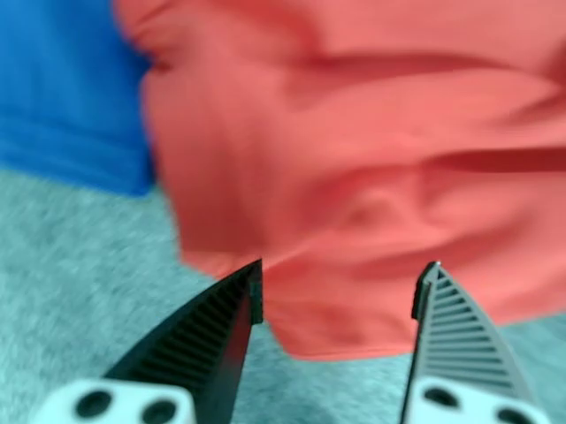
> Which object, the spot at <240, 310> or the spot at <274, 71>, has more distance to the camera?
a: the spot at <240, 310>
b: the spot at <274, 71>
b: the spot at <274, 71>
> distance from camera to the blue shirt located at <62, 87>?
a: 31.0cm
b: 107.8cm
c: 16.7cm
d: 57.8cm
c: 16.7cm
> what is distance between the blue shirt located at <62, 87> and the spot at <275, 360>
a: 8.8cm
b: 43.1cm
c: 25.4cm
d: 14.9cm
d: 14.9cm
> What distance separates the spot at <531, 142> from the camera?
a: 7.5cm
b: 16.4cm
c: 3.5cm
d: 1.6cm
b: 16.4cm
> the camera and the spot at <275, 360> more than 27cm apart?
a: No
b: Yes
a: No
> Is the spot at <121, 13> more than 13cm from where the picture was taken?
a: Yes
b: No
a: Yes
